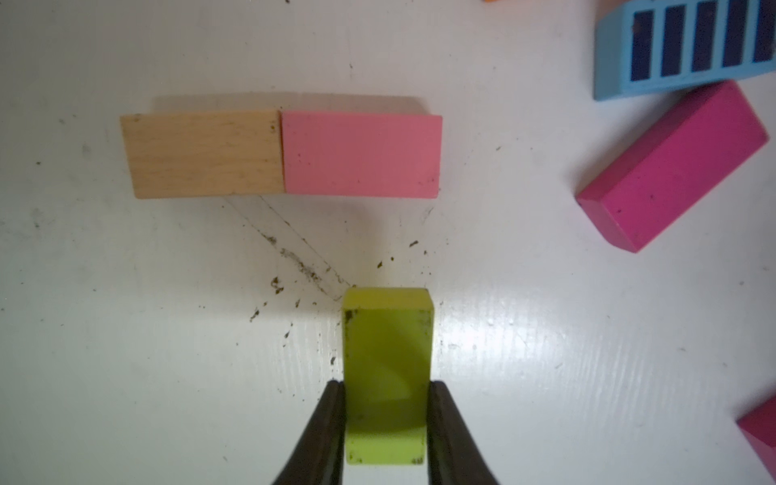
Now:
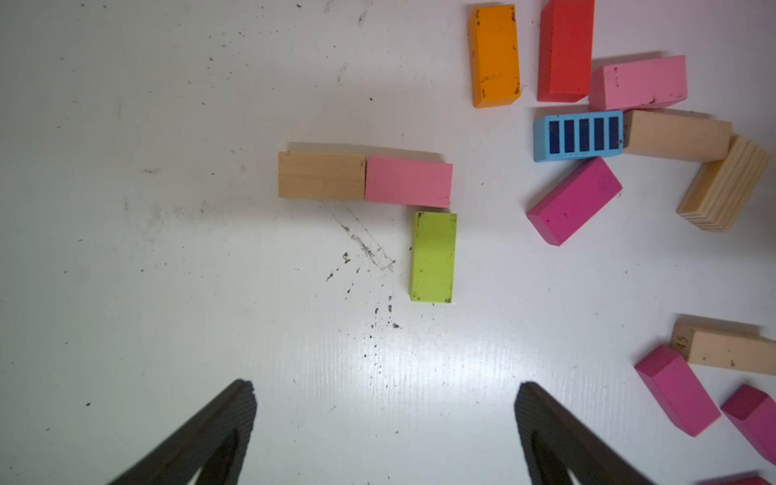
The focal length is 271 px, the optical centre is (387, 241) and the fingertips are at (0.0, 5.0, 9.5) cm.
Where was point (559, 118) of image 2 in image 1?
[654, 5]
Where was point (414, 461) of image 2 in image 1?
out of view
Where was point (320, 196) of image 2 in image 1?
[207, 192]
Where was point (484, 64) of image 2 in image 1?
out of view
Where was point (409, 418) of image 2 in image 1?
out of view
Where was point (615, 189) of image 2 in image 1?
[755, 142]
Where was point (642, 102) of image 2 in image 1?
out of view
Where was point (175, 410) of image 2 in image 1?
out of view
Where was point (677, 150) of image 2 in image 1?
out of view
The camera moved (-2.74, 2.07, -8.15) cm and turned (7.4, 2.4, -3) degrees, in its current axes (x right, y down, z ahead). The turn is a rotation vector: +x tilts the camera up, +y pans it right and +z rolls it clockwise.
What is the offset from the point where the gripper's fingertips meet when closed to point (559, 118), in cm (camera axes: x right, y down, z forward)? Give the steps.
In image 1: (654, 5)
Lens distortion: small
Corrected for the turn = (654, 5) rotated by (-7.4, -2.4, 3) degrees = (620, 79)
Disparity in x = 620 − 559 = 61 px
Pixels from centre = 620 − 387 = 233 px
Depth = (focal length × move right − pixels from centre × move ahead) / disparity = (271 × (-2.74) − 233 × (-8.15)) / 61 = (-742.54 − (-1898.95)) / 61 = 1156.41 / 61 = 19.0 cm
Right of the camera ≈ 12.1 cm
Down from the camera ≈ -8.1 cm
Offset = (right, down, depth) − fingertips = (12.1, -8.1, 19.0) − (0.0, 5.0, 9.5) = (12.1, -13.1, 9.5) cm
Is that point where the fingertips would close? no
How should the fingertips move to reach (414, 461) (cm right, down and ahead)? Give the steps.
In image 1: out of view, so can't triangulate
Depth ≈ 21.4 cm
Right of the camera ≈ 2.2 cm
Down from the camera ≈ 16.4 cm
Offset = (right, down, depth) − fingertips = (2.2, 16.4, 21.4) − (0.0, 5.0, 9.5) = (2.2, 11.4, 11.9) cm
Is that point where the fingertips would close? no
